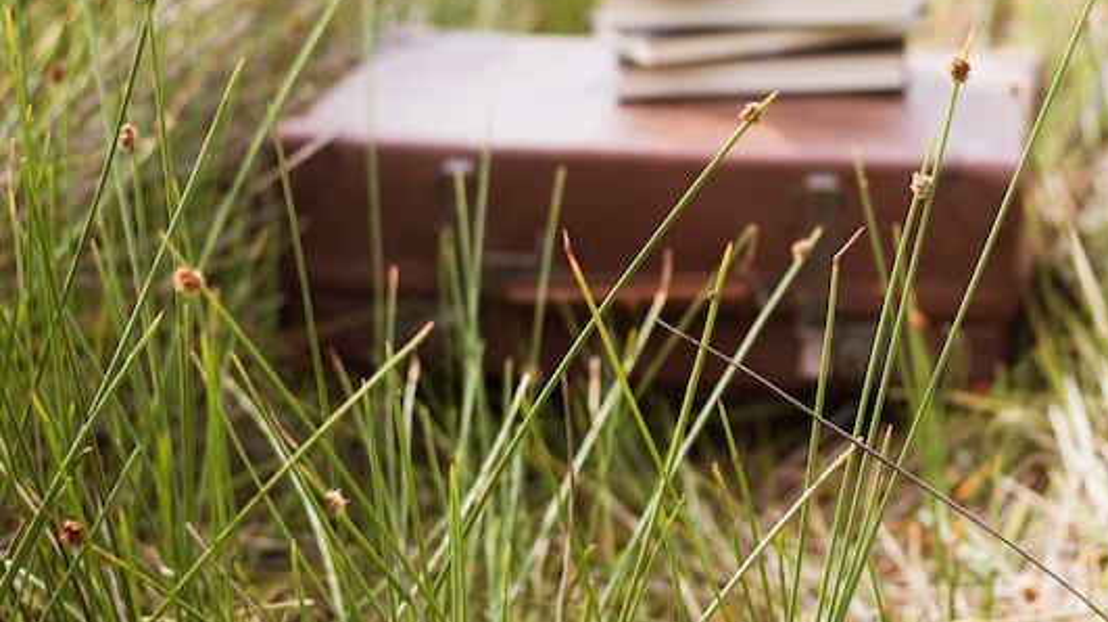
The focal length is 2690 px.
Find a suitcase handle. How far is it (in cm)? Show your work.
Location: (635, 291)
Endpoints: (503, 293), (756, 291)
Apparent size = sqrt((756 - 503)^2 + (293 - 291)^2) = 253 px
Real size ≈ 15.6 cm
Distance from the camera = focal length * real size / apparent size = 2690 * 15.6 / 253 = 165.9 cm
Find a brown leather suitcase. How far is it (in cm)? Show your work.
Location: (639, 190)
Endpoints: (295, 178), (1021, 222)
Apparent size = sqrt((1021 - 295)^2 + (222 - 178)^2) = 727 px
Real size ≈ 45.7 cm
Distance from the camera = focal length * real size / apparent size = 2690 * 45.7 / 727 = 169.1 cm
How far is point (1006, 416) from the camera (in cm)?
166.6
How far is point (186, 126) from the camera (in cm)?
162.8
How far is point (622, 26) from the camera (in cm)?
174.1
